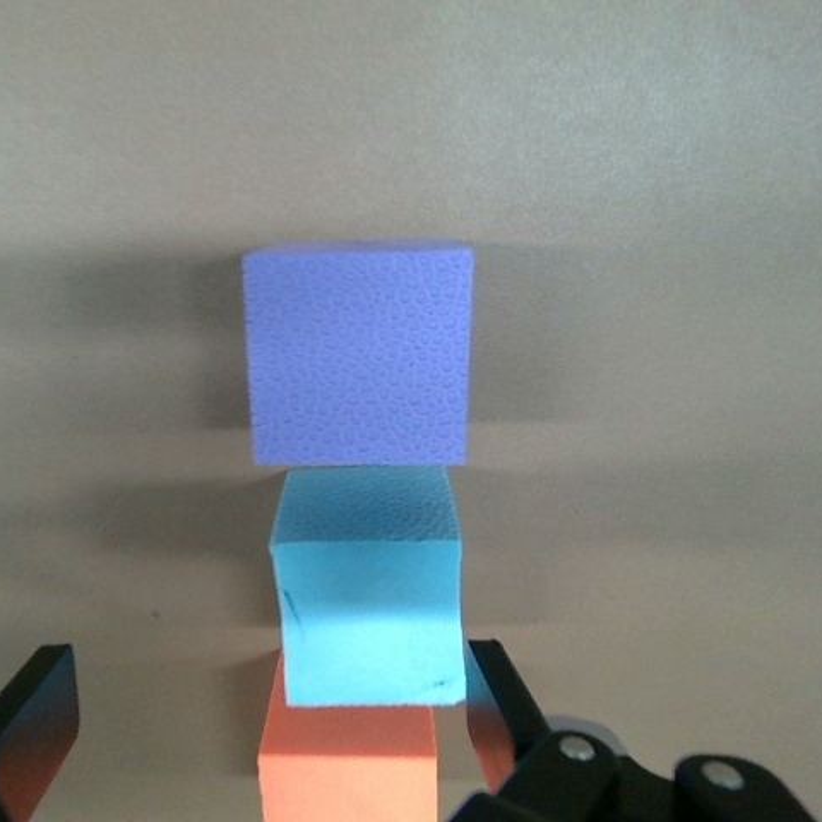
Q1. After turning the picture upside down, would the blue block at (358, 326) end up nearer the bottom edge than the orange block at (333, 762)?
A1. Yes

Q2. Would the blue block at (358, 326) have a bigger row number than the orange block at (333, 762) in an image array where row 0 is the top?
A2. No

